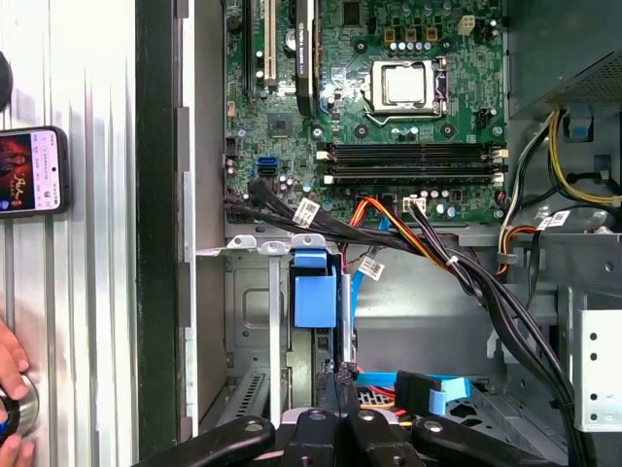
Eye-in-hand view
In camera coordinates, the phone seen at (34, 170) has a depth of 13.6 inches.
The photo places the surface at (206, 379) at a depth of 10.7 inches.
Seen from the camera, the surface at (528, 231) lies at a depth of 12.0 inches.
